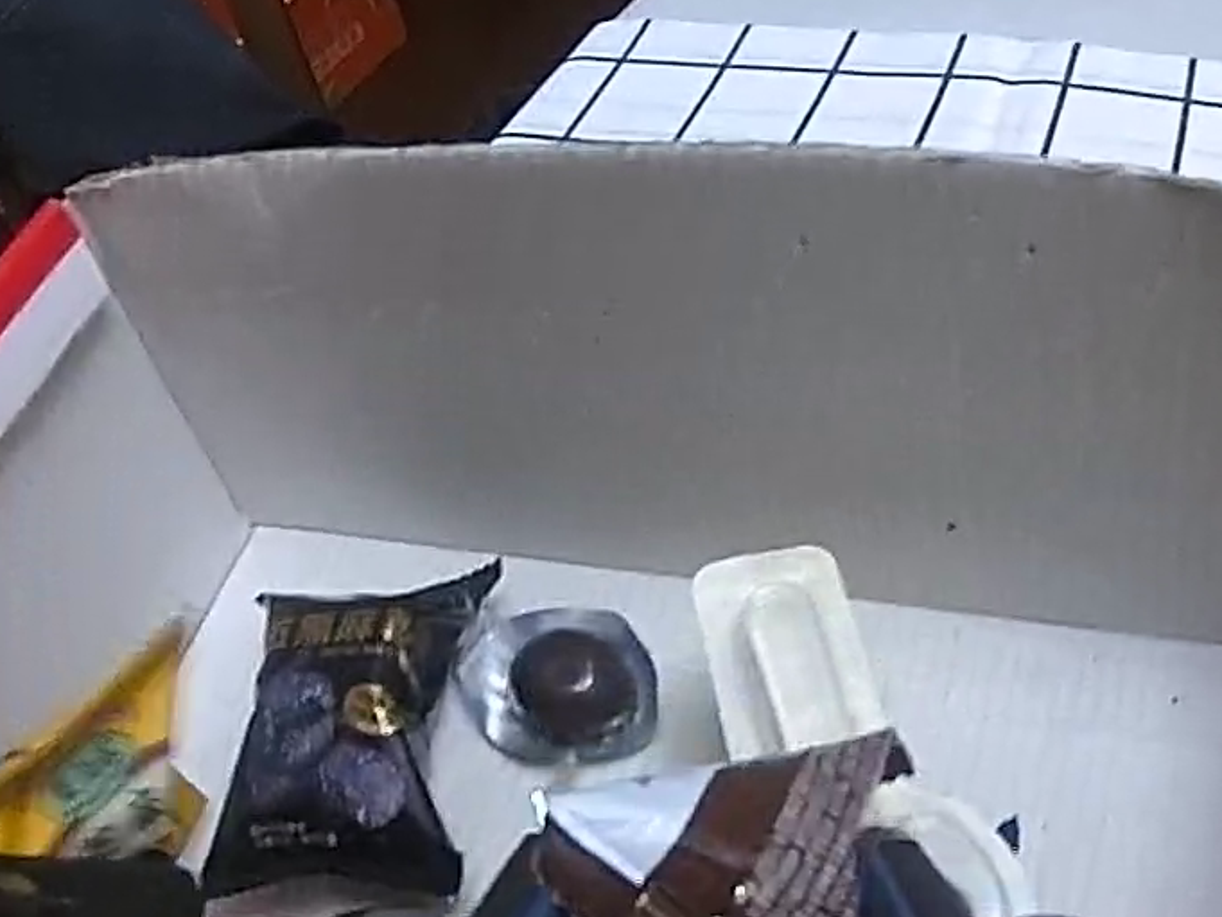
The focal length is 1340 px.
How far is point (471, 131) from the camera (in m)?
1.802
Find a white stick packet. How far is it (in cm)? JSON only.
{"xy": [781, 654], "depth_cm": 22.7}
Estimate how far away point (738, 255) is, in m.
0.222
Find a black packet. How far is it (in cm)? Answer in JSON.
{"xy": [338, 736], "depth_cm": 25.2}
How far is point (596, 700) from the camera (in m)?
0.271
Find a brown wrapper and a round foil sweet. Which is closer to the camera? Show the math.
Brown wrapper: pixel (752, 876), depth ~ 13.1 cm
Round foil sweet: pixel (567, 682), depth ~ 27.3 cm
Compare the depths: 13.1 < 27.3
Answer: brown wrapper
